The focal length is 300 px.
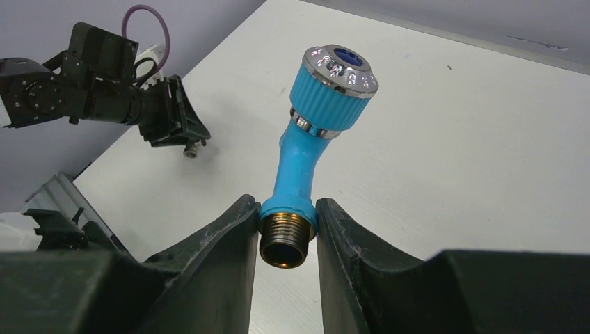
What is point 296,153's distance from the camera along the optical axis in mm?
149

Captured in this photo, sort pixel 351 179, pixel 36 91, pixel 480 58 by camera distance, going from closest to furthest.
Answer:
pixel 36 91 < pixel 351 179 < pixel 480 58

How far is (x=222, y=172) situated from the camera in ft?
1.867

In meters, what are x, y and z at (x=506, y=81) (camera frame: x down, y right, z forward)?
(-0.148, 0.376, 0.521)

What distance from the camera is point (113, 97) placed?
398 mm

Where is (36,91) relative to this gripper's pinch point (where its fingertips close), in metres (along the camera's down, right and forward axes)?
(-0.099, -0.276, 0.173)

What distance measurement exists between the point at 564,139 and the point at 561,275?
566mm

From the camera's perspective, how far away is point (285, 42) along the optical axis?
717mm

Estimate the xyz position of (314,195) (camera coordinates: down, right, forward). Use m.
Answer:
(0.049, 0.037, 0.500)

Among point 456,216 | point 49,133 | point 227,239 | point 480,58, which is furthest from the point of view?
point 49,133

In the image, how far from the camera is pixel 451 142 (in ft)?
1.604

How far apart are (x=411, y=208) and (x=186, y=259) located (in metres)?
0.433

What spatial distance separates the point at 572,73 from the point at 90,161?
0.996 m

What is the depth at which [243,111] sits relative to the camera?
2.088ft

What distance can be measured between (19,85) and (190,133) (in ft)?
0.714

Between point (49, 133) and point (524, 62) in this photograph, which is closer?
point (524, 62)

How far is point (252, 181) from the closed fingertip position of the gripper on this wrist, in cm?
39.9

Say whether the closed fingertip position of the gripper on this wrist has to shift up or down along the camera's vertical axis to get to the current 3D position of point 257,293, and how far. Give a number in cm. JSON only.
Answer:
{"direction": "down", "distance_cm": 17.1}

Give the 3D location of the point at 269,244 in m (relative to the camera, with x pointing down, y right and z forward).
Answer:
(0.031, -0.009, 0.118)

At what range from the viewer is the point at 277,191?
136 millimetres

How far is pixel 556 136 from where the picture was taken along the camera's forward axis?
0.453 m

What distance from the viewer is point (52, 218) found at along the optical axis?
1.414 feet

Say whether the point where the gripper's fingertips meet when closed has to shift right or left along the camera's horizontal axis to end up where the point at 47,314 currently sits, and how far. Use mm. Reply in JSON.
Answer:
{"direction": "left", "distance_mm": 22}

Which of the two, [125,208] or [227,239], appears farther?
[125,208]

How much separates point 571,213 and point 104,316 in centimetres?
53.9

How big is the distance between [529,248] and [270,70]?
566 millimetres

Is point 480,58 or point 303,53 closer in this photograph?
point 480,58
